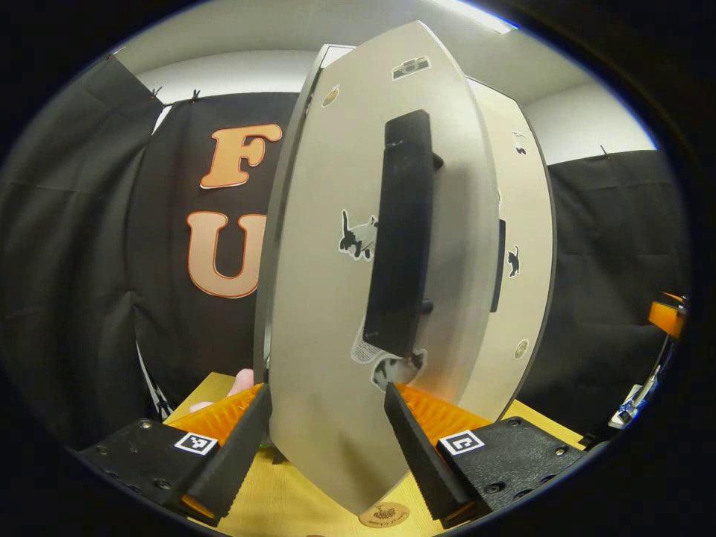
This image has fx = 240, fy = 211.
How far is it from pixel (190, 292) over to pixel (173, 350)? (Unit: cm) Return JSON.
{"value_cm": 28.1}
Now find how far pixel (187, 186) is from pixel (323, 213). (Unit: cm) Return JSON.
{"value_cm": 73.4}
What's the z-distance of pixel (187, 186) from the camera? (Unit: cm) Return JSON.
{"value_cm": 64.0}
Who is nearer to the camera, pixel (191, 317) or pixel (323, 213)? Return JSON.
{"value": "pixel (323, 213)"}
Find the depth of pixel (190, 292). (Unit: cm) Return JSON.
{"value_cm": 66.5}
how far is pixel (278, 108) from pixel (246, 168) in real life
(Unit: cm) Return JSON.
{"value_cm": 35.1}
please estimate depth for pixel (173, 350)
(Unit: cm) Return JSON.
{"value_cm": 64.4}
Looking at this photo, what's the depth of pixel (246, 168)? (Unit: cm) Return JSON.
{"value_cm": 69.3}
